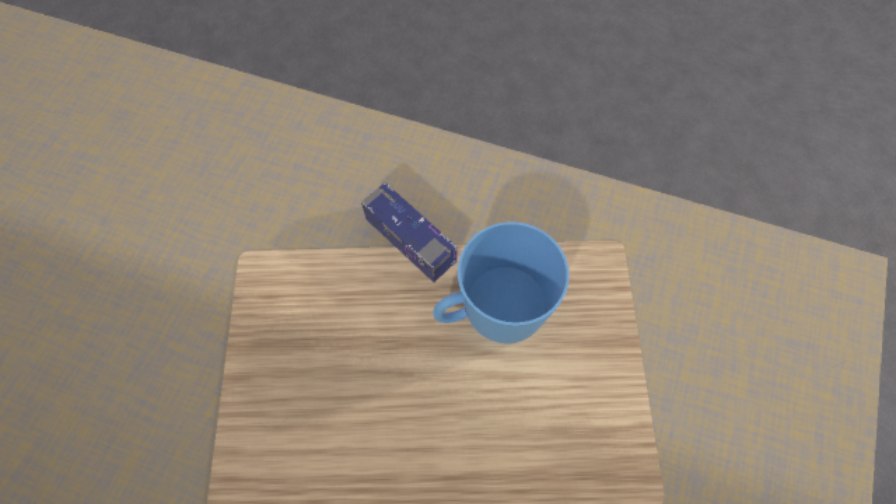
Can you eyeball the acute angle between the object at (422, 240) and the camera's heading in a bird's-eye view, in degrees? 43
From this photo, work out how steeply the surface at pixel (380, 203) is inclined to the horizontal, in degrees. 0
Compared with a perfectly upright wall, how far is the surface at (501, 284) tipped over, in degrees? 90
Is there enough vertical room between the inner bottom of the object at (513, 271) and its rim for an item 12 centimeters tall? No
